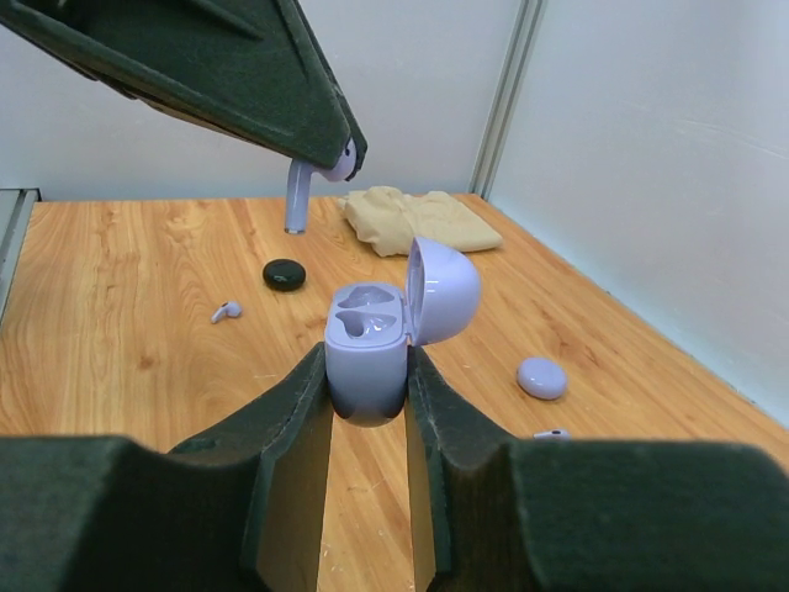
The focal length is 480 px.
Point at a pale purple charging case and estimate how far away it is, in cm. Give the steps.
Pixel: (371, 323)
Edges: (331, 398), (449, 247)
Span in pixels = √((449 - 331)² + (398 - 247)²) = 192 px
Real span ≈ 4.7 cm
Depth = focal length × real span / span in pixels = 480 × 4.7 / 192 = 11.8 cm
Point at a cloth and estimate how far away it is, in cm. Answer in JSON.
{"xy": [387, 216], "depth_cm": 64.9}
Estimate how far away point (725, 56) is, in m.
0.539
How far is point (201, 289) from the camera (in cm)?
52.7
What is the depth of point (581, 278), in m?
0.712
